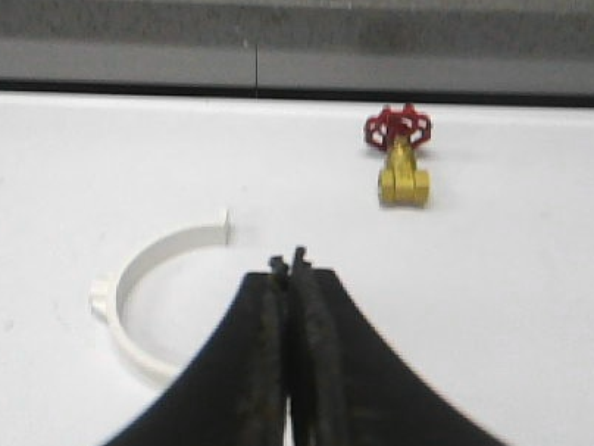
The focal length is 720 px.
deeper of pixel (159, 405) and pixel (156, 362) = Pixel (156, 362)
sensor-to-pixel (134, 196) distance = 53cm
depth reading for pixel (15, 293) = 46cm
